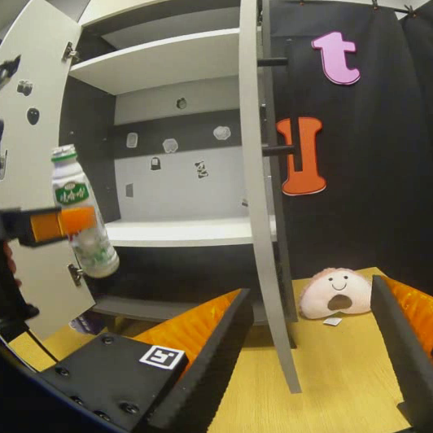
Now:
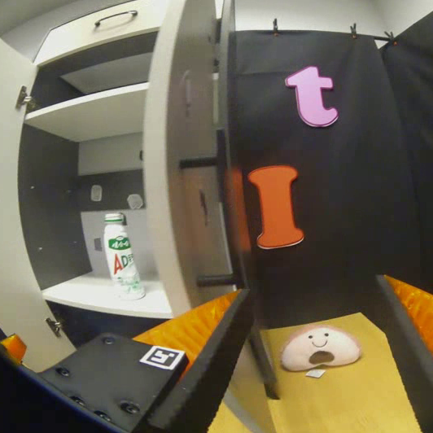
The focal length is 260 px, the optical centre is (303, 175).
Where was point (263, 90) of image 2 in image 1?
[291, 51]
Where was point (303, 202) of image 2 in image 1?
[326, 152]
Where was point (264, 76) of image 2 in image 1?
[292, 39]
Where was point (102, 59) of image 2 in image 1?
[142, 19]
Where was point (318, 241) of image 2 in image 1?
[339, 190]
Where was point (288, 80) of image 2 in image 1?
[314, 42]
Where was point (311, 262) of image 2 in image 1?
[332, 209]
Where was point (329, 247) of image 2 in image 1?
[349, 198]
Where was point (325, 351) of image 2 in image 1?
[344, 295]
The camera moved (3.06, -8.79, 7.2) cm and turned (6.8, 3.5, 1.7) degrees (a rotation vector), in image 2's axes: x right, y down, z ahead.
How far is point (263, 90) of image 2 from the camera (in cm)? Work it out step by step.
Same point in image 1: (291, 51)
Lens distortion: too large to triangulate
Estimated depth ~ 94.3 cm
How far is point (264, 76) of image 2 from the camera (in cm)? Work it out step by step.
Same point in image 1: (292, 39)
Lens distortion: too large to triangulate
Estimated depth ~ 95.2 cm
